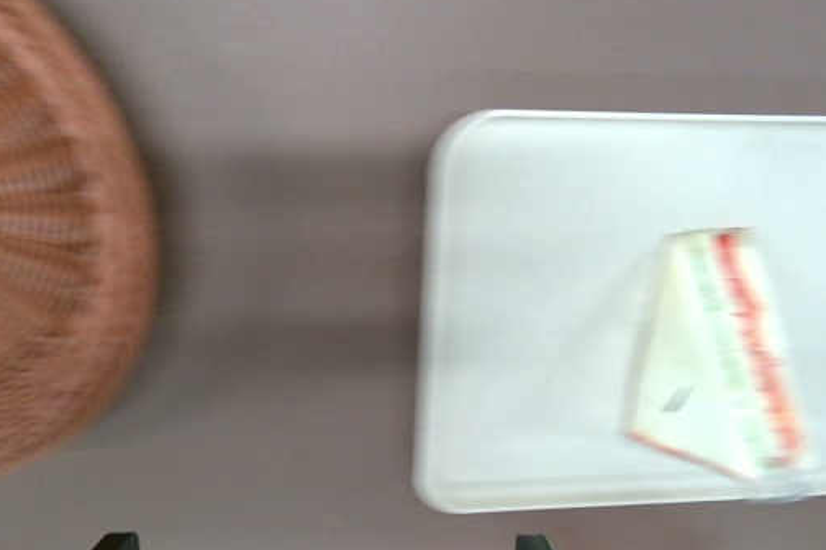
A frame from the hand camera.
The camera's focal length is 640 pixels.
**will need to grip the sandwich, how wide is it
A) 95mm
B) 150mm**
A

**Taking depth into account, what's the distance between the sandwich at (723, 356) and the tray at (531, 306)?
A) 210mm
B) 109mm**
B

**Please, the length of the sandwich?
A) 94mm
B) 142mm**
B

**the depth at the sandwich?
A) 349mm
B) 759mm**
A

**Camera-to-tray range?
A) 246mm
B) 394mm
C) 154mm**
B

